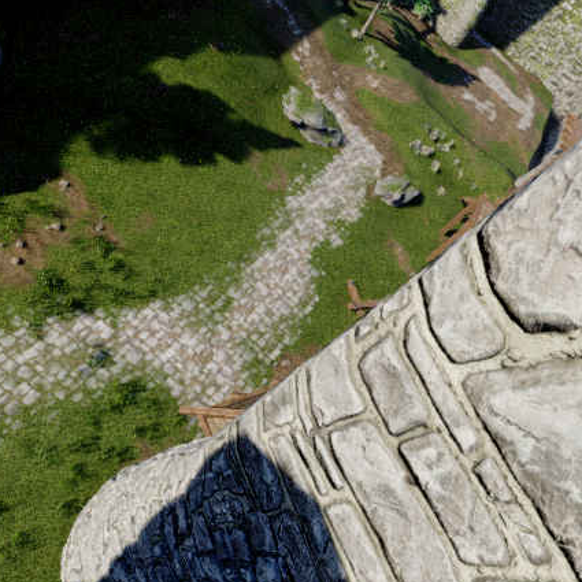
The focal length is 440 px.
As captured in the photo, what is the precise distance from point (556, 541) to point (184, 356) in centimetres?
1325

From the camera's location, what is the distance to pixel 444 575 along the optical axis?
8.00ft

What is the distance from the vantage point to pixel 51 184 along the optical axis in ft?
50.3

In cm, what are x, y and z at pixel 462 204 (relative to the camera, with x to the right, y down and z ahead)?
(1109, -551, 2892)

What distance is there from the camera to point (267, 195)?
20.5 meters

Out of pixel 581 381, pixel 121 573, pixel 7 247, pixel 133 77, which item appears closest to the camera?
pixel 581 381

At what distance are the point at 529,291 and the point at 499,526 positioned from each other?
3.94 ft

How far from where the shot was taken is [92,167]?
16.4 m

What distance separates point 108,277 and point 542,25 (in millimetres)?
53329

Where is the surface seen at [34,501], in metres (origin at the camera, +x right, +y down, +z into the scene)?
(-6.26, 5.16, 10.36)

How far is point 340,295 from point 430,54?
3153 centimetres

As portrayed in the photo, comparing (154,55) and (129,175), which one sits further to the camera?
(154,55)

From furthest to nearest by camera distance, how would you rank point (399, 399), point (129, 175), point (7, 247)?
point (129, 175)
point (7, 247)
point (399, 399)

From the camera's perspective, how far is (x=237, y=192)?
64.3 feet

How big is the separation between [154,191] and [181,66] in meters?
7.27

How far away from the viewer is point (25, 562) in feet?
31.7

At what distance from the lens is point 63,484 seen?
10.8 meters

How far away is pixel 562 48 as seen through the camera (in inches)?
1877

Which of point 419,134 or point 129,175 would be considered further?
point 419,134

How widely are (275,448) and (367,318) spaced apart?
158 centimetres

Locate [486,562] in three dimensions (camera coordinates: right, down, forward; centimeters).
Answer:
(102, 142, 221)

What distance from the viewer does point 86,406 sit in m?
12.1
